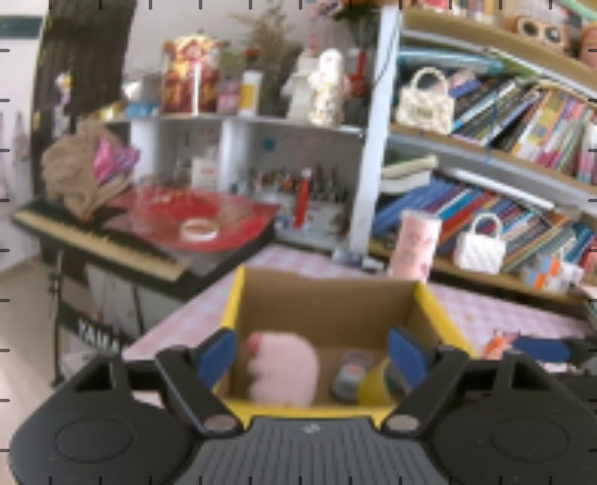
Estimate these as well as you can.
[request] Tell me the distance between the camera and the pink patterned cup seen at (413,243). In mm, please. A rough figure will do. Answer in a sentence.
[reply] The pink patterned cup seen at (413,243) has a depth from the camera of 548mm.
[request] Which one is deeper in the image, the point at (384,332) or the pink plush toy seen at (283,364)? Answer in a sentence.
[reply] Of the pink plush toy seen at (283,364) and the point at (384,332), the more remote from the camera is the point at (384,332).
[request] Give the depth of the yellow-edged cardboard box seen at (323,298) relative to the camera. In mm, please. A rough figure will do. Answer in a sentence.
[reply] Relative to the camera, the yellow-edged cardboard box seen at (323,298) sits at a depth of 386mm.
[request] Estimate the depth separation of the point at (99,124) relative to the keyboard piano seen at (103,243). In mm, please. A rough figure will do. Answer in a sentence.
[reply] The camera's distance to the point at (99,124) is greater than its distance to the keyboard piano seen at (103,243) by 277mm.
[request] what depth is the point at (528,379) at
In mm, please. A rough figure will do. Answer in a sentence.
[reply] The camera sees the point at (528,379) at a depth of 67mm.
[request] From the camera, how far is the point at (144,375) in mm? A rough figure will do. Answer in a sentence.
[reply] Looking through the camera, the point at (144,375) is about 82mm away.
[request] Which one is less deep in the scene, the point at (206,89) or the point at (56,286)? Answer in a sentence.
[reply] In the depth comparison of the point at (206,89) and the point at (56,286), the closer one is the point at (206,89).
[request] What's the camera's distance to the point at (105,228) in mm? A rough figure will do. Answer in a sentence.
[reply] The point at (105,228) is at a depth of 619mm.
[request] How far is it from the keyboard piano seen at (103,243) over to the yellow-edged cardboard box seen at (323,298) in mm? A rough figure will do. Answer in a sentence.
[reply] The keyboard piano seen at (103,243) and the yellow-edged cardboard box seen at (323,298) are 546mm apart.
